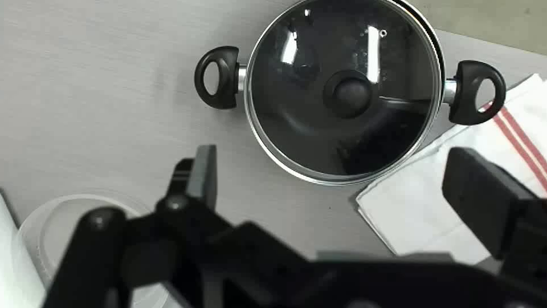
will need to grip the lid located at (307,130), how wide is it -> The lid located at (307,130) has a width of 24.5 centimeters.
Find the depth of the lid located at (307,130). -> The range from the camera to the lid located at (307,130) is 61.6 centimeters.
